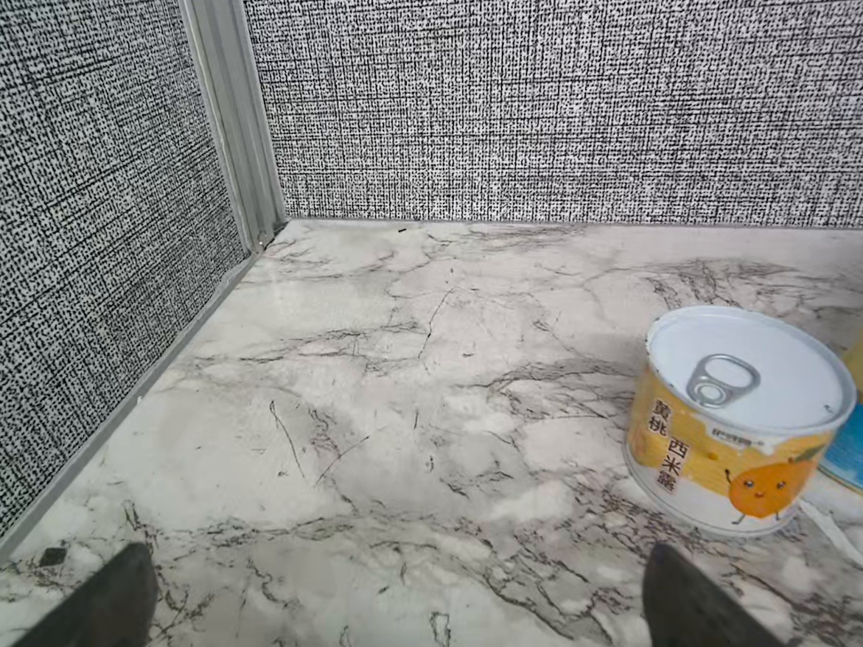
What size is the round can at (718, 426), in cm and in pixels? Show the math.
Real size ≈ 9.3 cm
Edge pixels: (671, 511), (778, 320)
Size in pixels = sqrt((778 - 671)^2 + (511 - 320)^2) = 219 px
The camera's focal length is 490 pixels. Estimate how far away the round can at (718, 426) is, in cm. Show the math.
Distance = focal length * real size / size in pixels = 490 * 9.3 / 219 = 20.8 cm
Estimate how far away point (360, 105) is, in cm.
47.5
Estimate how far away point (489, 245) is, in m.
0.398
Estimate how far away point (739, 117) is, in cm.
42.2
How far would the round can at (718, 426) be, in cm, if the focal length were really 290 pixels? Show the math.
Distance = focal length * real size / size in pixels = 290 * 9.3 / 219 = 12.3 cm
